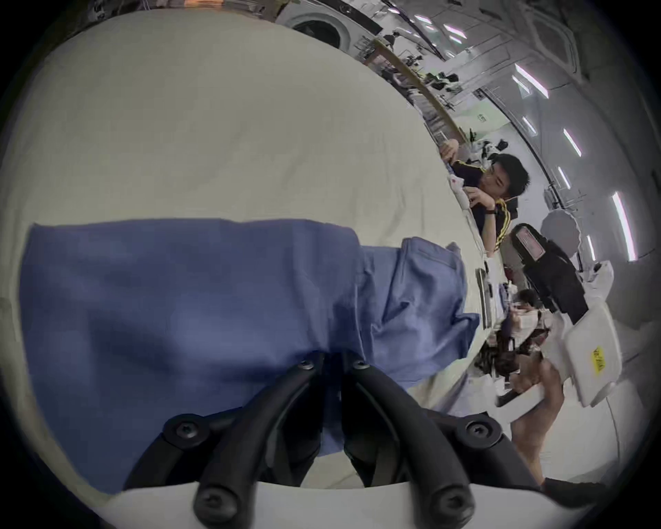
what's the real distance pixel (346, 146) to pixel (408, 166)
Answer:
17 centimeters
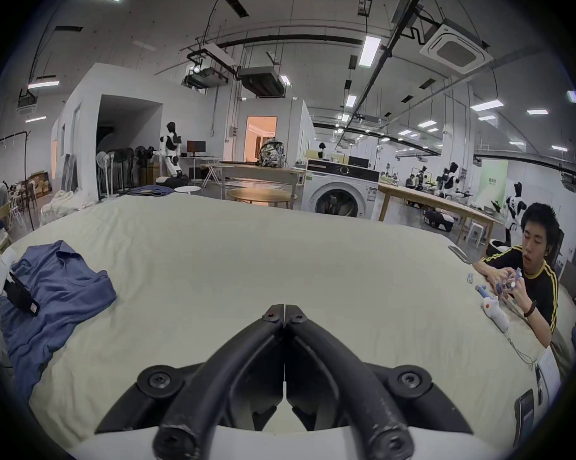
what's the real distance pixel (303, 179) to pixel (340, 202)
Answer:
37 centimeters
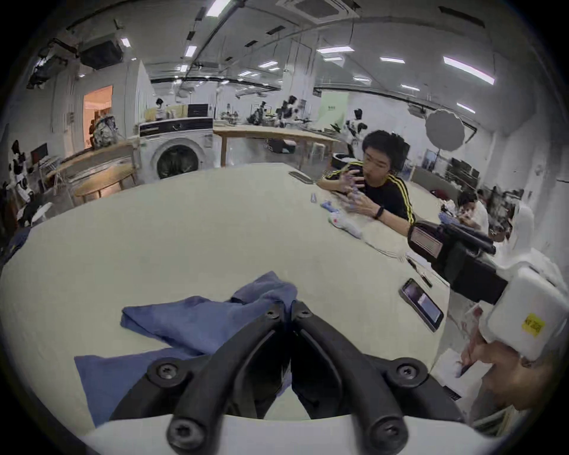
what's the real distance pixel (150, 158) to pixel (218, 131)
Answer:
58 centimeters
